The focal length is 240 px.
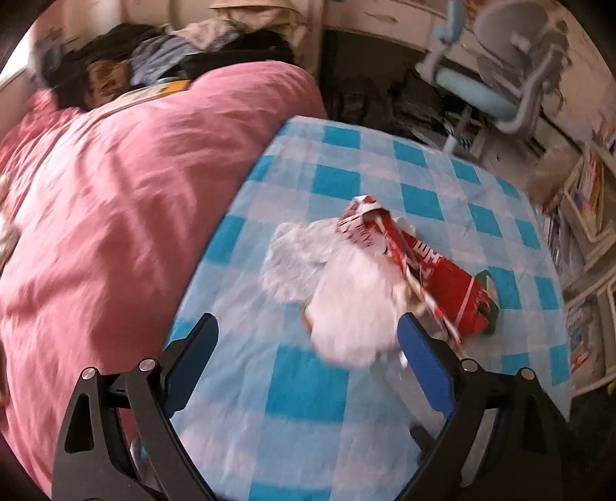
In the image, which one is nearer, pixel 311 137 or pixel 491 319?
pixel 491 319

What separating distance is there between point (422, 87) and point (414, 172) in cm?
123.0

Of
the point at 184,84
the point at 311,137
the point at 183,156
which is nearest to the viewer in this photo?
the point at 183,156

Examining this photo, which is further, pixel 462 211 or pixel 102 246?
pixel 462 211

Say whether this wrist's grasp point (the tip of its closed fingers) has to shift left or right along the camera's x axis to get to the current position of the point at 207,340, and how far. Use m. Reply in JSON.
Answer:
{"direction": "left", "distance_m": 0.044}

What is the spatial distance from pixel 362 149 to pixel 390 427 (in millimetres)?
335

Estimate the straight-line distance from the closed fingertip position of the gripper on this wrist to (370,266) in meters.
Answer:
0.048

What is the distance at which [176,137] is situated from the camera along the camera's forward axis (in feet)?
0.766

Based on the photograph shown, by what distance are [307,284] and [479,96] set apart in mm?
724

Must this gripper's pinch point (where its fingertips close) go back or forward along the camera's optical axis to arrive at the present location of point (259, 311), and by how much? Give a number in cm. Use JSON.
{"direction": "forward", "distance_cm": 4.7}

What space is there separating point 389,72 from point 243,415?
1.568 m

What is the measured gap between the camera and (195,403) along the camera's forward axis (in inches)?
5.13

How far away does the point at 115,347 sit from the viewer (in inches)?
4.85

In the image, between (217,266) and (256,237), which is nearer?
(217,266)

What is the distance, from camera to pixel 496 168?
0.754 meters

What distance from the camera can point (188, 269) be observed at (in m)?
0.187

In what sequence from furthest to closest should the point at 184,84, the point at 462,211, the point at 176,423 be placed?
the point at 184,84, the point at 462,211, the point at 176,423

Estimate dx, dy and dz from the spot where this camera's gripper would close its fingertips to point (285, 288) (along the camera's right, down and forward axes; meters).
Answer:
(-0.017, -0.004, 0.059)

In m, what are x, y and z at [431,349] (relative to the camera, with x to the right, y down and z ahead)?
(0.047, 0.037, 0.075)

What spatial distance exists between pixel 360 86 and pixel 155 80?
3.650 ft

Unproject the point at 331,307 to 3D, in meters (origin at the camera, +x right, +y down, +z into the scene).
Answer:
(0.014, 0.033, 0.134)

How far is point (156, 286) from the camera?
16.5 centimetres

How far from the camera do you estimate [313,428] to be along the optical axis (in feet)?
0.430

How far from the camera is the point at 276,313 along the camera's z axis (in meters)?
0.178

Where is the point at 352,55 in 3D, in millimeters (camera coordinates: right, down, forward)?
(268, -1145, 1021)

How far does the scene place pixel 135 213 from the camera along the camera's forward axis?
17.5cm

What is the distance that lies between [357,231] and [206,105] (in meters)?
0.306
